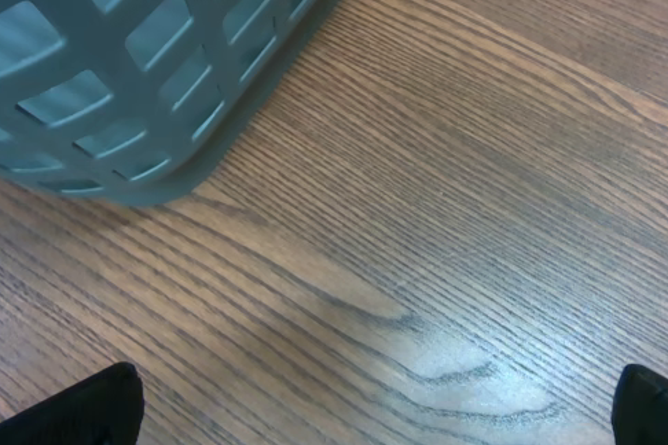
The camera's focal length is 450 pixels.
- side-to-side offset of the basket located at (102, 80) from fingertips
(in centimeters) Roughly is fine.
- About 7 centimeters left, I think.
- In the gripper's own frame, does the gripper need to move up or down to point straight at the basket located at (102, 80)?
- Go up.
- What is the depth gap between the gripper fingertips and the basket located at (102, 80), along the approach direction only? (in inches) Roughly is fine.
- I'd say 2 inches.
